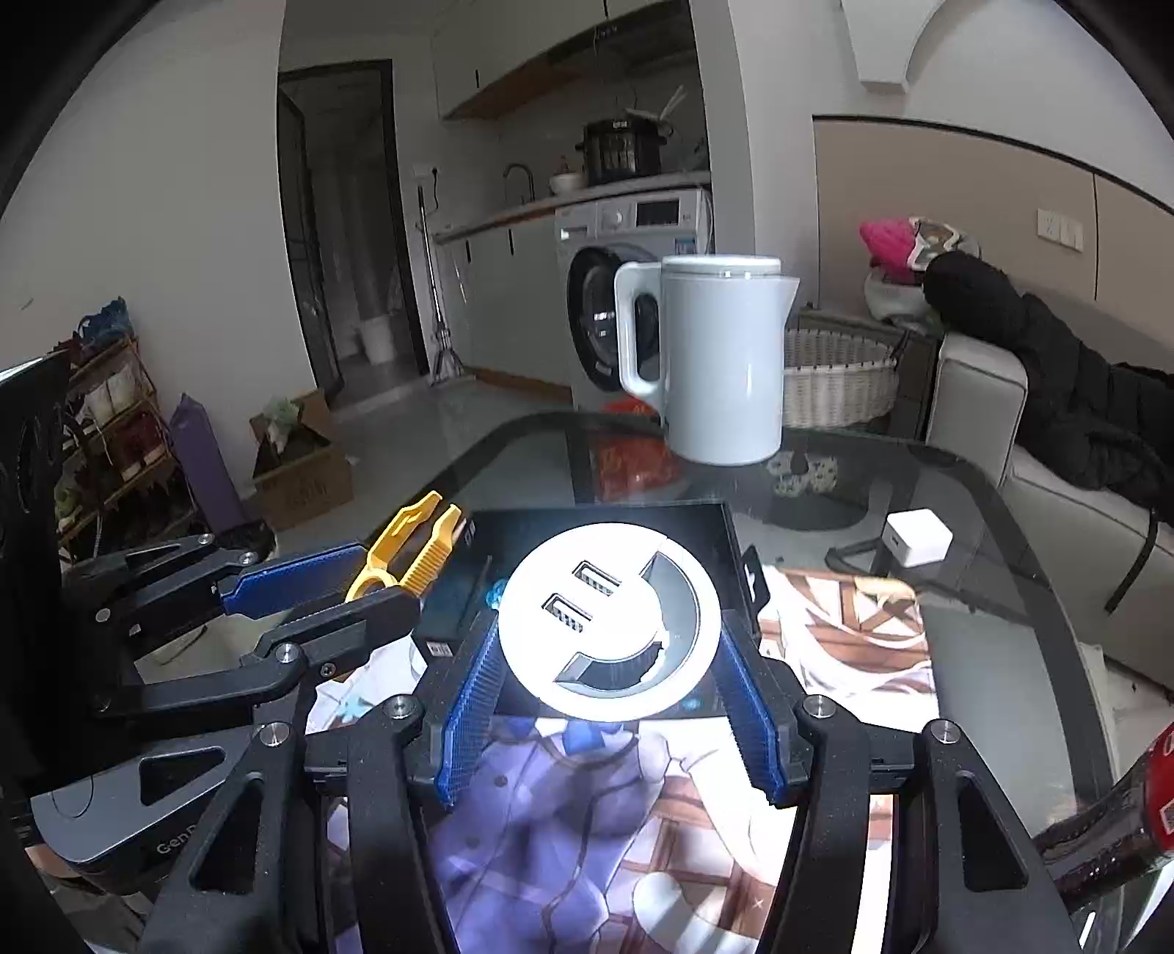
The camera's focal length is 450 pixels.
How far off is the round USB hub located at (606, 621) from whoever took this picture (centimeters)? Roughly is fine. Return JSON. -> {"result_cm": 11}
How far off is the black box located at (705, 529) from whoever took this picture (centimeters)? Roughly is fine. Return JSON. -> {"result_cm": 29}
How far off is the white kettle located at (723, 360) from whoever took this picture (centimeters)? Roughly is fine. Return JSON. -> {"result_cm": 43}
